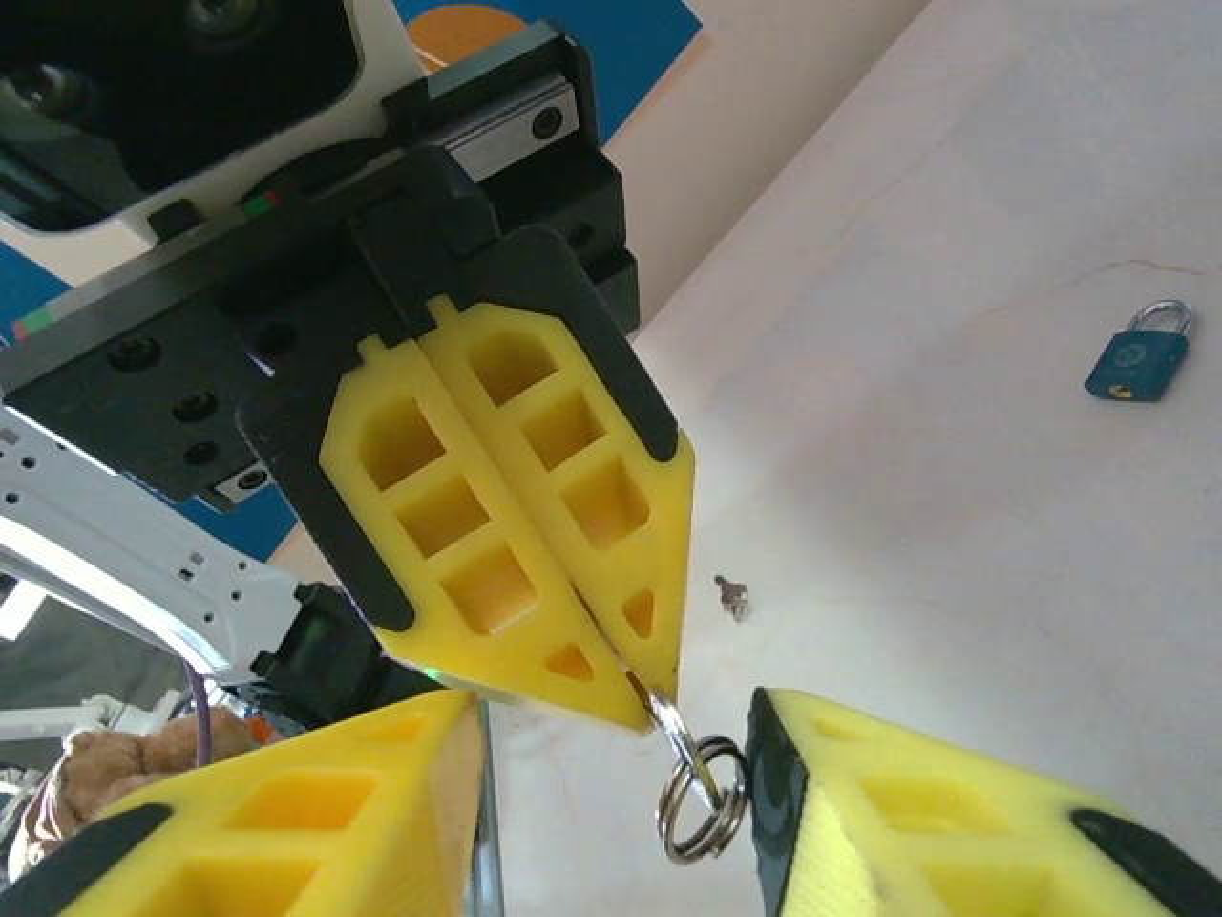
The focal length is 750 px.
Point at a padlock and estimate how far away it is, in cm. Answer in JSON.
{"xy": [1140, 360], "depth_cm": 26.5}
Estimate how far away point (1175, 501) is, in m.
0.24
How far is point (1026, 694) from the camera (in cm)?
23.7
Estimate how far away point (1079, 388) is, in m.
0.29
